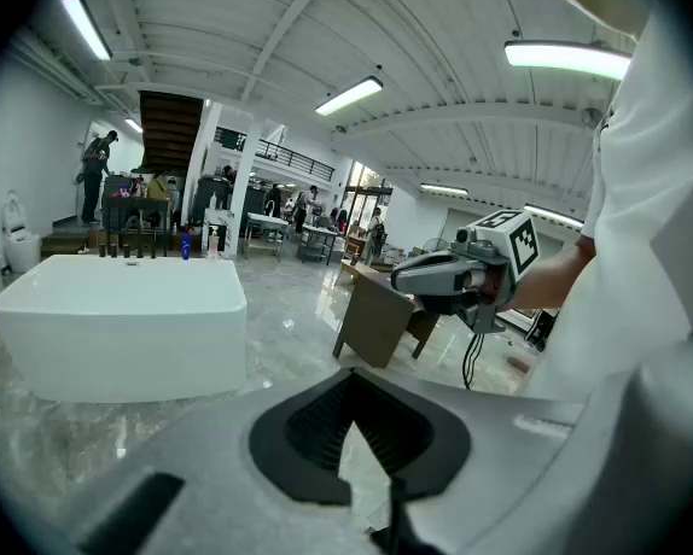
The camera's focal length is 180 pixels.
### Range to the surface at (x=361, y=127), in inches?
104.5 in

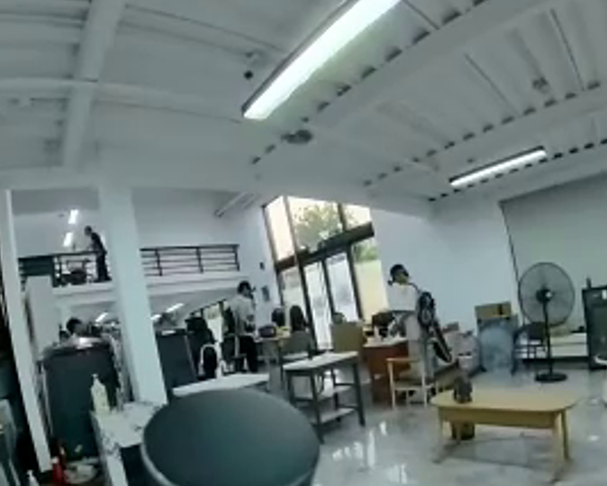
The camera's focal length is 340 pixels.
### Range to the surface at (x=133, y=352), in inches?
88.7 in

